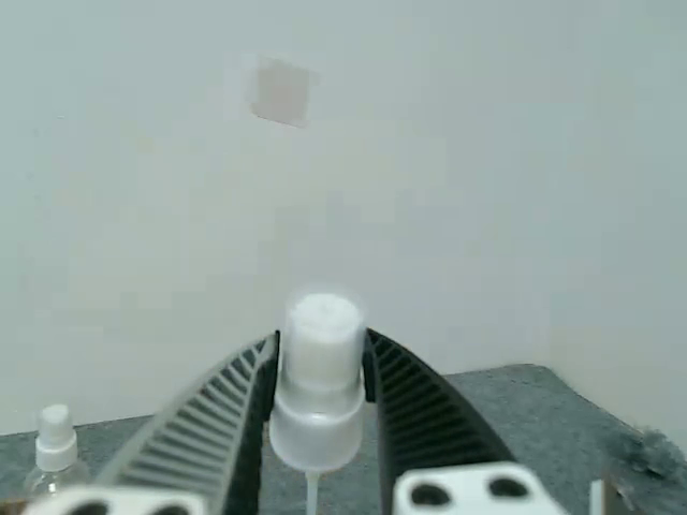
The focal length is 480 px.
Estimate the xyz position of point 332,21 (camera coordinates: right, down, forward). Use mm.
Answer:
(-11, -249, 510)

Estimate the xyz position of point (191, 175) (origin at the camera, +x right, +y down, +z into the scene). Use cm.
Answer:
(-15.3, -8.5, 49.1)

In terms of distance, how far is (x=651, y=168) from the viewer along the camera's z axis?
0.702 meters

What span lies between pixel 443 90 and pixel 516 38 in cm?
13.2

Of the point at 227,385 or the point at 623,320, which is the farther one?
the point at 623,320

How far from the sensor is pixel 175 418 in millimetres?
93

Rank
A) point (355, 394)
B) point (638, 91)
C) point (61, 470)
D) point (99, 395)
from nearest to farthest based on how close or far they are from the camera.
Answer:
1. point (355, 394)
2. point (61, 470)
3. point (99, 395)
4. point (638, 91)

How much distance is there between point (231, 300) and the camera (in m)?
0.558

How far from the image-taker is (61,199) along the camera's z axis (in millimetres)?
443

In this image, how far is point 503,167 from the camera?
0.697 meters

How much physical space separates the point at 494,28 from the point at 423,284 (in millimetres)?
345

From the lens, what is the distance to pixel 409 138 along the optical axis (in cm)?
60.3

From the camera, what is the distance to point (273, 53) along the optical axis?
1.611 feet

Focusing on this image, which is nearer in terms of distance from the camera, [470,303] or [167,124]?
[167,124]

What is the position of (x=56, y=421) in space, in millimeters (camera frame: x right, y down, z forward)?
(-177, 100, 301)

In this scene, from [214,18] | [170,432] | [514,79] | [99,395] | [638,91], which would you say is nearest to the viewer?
[170,432]

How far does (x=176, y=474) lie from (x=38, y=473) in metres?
0.312

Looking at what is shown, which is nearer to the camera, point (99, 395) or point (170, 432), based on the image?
point (170, 432)

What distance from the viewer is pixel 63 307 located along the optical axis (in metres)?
0.474

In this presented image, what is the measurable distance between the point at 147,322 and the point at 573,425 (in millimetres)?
590

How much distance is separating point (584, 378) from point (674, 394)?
0.141 m

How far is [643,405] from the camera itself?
0.712 metres

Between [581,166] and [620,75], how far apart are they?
144 millimetres
